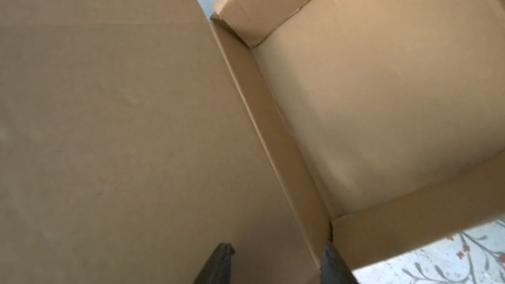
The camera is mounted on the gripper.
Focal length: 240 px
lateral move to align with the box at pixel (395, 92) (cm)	right by 8.1
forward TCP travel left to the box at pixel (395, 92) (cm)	8.5
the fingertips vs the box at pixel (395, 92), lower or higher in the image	lower
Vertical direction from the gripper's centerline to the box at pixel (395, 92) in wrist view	up
